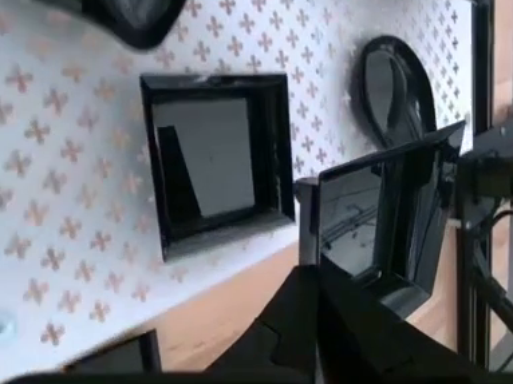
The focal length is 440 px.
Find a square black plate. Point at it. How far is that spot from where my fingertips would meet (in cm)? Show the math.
Where the fingertips would meet: pixel (318, 290), depth ≈ 11.0 cm
Square black plate: pixel (216, 117), depth ≈ 15.5 cm
Ahead = object depth - fingertip depth = 15.5 - 11.0 = 4.5 cm
Right of the fingertips ≈ -3.2 cm
Down from the fingertips ≈ -5.4 cm
Straight-line distance = sqrt(ahead^2 + right^2 + down^2) = sqrt(4.5^2 + (-3.2)^2 + (-5.4)^2) = 7.7 cm
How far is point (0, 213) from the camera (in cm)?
12.7
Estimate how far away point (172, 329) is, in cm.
32.0
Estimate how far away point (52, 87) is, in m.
0.131
